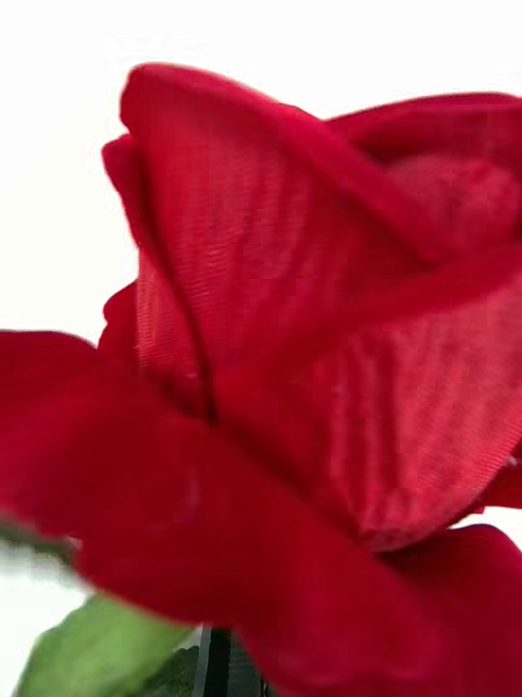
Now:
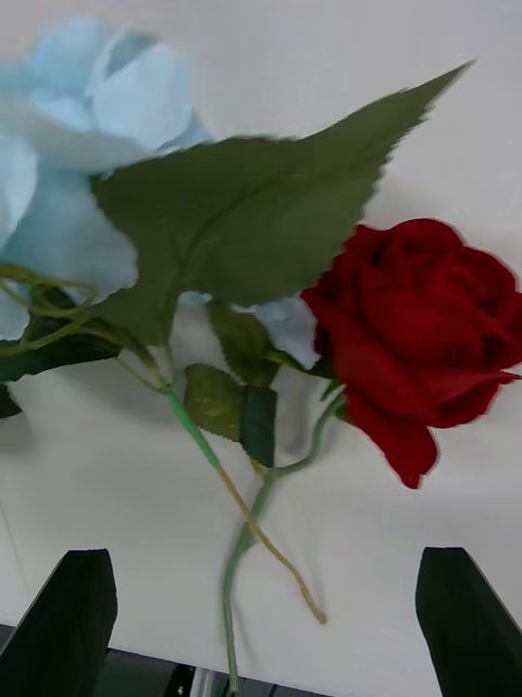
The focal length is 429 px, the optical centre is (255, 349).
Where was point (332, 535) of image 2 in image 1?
out of view
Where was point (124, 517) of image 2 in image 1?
out of view
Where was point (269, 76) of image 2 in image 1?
out of view
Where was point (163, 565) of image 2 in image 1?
out of view
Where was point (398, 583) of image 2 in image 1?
out of view
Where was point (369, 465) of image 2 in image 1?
out of view
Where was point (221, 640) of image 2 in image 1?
out of view
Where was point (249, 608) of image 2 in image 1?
out of view
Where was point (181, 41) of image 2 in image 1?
out of view
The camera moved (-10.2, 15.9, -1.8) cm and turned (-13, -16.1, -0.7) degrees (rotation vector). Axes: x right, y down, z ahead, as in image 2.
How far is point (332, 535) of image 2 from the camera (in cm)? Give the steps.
In image 1: out of view, so can't triangulate
Estimated depth: about 24.0 cm
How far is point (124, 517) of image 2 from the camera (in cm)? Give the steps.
In image 1: out of view, so can't triangulate
Estimated depth: about 27.4 cm
